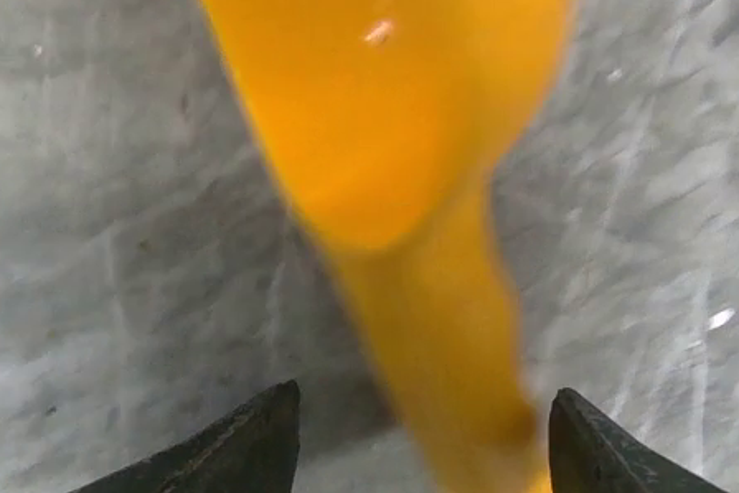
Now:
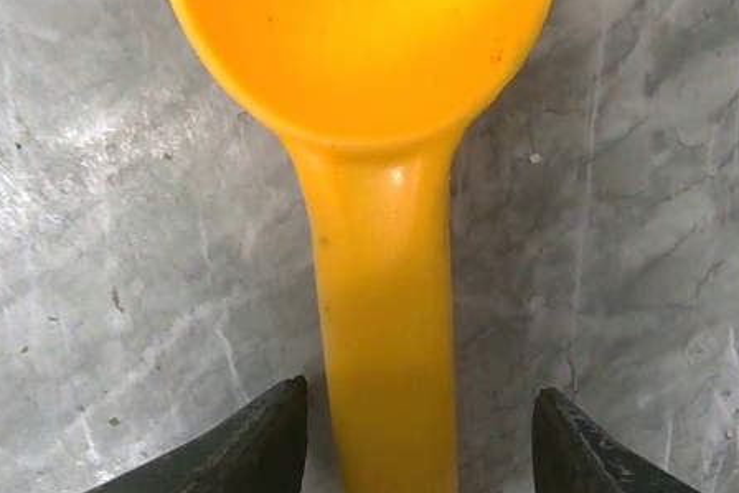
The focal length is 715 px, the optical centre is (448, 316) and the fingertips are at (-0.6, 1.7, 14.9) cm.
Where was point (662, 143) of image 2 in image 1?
[709, 95]
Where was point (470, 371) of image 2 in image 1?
[508, 264]
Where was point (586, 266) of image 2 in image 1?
[622, 190]
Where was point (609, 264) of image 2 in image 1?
[640, 193]
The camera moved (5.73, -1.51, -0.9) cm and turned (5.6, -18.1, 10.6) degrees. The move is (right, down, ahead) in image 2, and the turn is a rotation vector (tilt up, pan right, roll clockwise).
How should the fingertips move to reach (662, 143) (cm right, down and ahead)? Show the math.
Same point in image 1: (709, 95)
Lens distortion: small
With the camera's turn undone = (709, 95) rotated by (-5.6, 18.1, -10.6) degrees = (944, 65)
Shift in x = 944 - 662 = 282 px
Pixels from centre = 944 - 448 = 496 px
Depth = (focal length * move right - pixels from centre * move ahead) / shift = (715 * 5.73 - 496 * (-0.9)) / 282 = (4096.95 - (-446.4)) / 282 = 4543.35 / 282 = 16.1 cm
Right of the camera = (x - centre x) * depth / focal length = (662 - 448) * 16.1 / 715 = 4.8 cm
Down from the camera = (y - centre y) * depth / focal length = (143 - 316) * 16.1 / 715 = -3.9 cm
Offset = (right, down, depth) - fingertips = (4.8, -3.9, 16.1) - (-0.6, 1.7, 14.9) = (5.4, -5.6, 1.2) cm
If I closed now, would that point be between the fingertips? no
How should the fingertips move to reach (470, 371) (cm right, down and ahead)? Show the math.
Same point in image 1: (508, 264)
Lens distortion: small
With the camera's turn undone = (508, 264) rotated by (-5.6, 18.1, -10.6) degrees = (743, 300)
Shift in x = 743 - 470 = 273 px
Pixels from centre = 743 - 448 = 295 px
Depth = (focal length * move right - pixels from centre * move ahead) / shift = (715 * 5.73 - 295 * (-0.9)) / 273 = (4096.95 - (-265.5)) / 273 = 4362.45 / 273 = 16.0 cm
Right of the camera = (x - centre x) * depth / focal length = (470 - 448) * 16.0 / 715 = 0.5 cm
Down from the camera = (y - centre y) * depth / focal length = (371 - 316) * 16.0 / 715 = 1.2 cm
Offset = (right, down, depth) - fingertips = (0.5, 1.2, 16.0) - (-0.6, 1.7, 14.9) = (1.1, -0.5, 1.1) cm
If I closed now, would that point be between the fingertips? maybe
